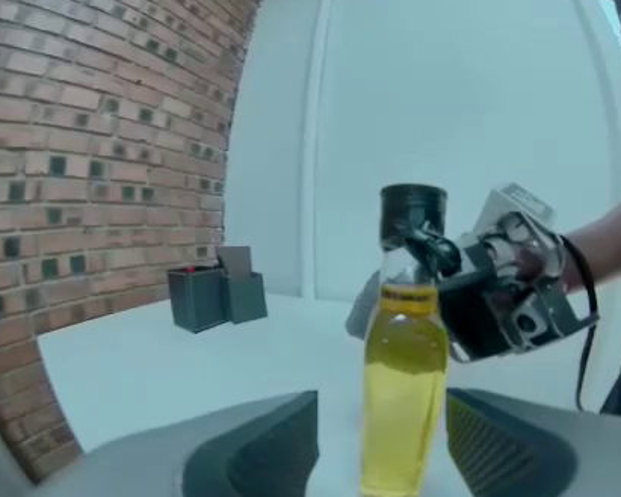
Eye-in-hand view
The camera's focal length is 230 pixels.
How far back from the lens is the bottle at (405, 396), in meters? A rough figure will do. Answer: 0.08 m
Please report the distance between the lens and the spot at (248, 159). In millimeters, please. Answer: 838 mm
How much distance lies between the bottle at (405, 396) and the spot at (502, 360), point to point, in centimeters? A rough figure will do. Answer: 31 cm
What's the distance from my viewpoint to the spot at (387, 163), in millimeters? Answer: 590 mm
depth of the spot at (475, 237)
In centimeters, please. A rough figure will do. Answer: 14 cm
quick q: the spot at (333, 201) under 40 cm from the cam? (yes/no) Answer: no
